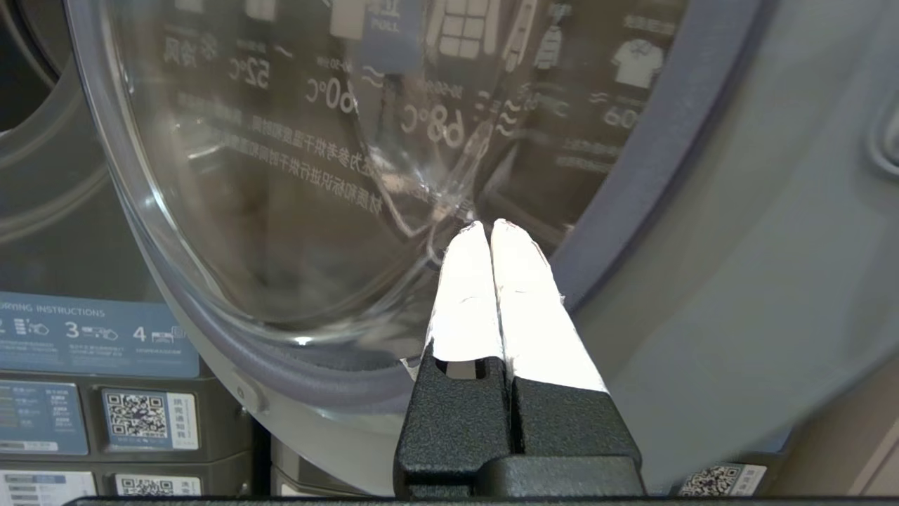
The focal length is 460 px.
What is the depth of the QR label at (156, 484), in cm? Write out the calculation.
Physical size ≈ 10.0 cm
Edge pixels: (116, 484), (200, 486)
Size in pixels = √((200 - 116)² + (486 - 484)²) = 84 px
Depth = focal length × physical size / size in pixels = 460 × 10.0 / 84 = 54.8 cm
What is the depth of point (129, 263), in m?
0.46
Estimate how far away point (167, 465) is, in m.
0.57
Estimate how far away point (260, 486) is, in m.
0.64
